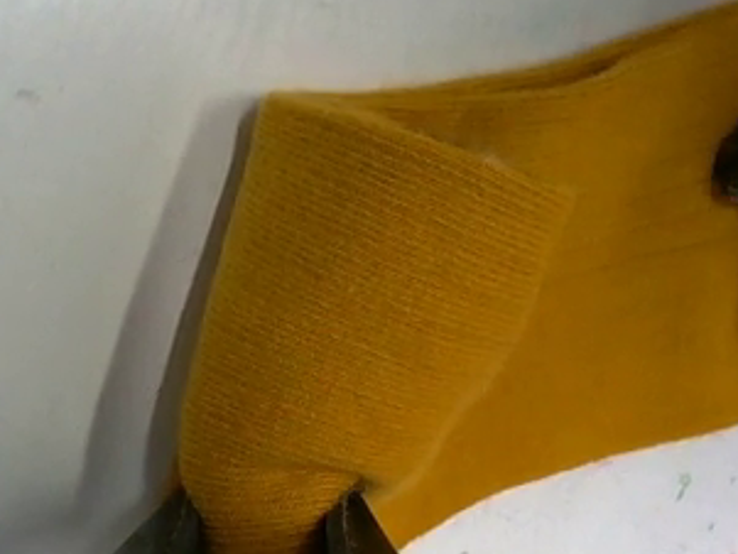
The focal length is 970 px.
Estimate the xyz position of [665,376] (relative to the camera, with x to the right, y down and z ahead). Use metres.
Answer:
(0.060, 0.020, 0.199)

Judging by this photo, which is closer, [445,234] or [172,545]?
[172,545]

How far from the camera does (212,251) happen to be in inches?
5.65

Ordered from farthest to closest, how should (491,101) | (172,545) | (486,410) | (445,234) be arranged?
(486,410) > (491,101) > (445,234) > (172,545)

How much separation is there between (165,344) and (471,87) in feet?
0.21

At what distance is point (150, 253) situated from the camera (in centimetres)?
13.8

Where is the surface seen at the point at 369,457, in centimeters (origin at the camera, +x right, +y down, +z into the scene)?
(0.0, 2.6, 13.7)

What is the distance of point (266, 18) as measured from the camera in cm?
13.9

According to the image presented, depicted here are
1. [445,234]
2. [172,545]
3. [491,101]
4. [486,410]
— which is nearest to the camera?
[172,545]

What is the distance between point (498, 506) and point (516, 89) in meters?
0.08

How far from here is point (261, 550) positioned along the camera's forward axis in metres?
0.13

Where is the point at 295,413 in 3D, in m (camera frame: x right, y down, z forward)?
(-0.010, 0.019, 0.131)

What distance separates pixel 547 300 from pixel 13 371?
0.09 m

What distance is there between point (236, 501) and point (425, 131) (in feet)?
0.21

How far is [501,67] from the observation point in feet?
0.54

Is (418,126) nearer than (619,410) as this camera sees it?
Yes

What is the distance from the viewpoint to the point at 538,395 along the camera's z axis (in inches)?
7.24

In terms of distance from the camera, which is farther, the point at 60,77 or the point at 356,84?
the point at 356,84

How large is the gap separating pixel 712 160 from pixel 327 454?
0.329 ft

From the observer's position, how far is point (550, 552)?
0.21 meters

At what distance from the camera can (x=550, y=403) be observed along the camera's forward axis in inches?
7.32

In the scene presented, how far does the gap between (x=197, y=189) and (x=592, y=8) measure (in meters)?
0.08

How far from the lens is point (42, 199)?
0.13 m
